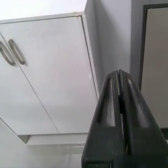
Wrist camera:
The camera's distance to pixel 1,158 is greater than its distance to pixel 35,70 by 0.36 m.
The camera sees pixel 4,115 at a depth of 1.09 m.
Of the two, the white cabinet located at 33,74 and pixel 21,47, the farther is the white cabinet located at 33,74.
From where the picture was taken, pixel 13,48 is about 0.66 m away.
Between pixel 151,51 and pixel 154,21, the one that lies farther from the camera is pixel 151,51.
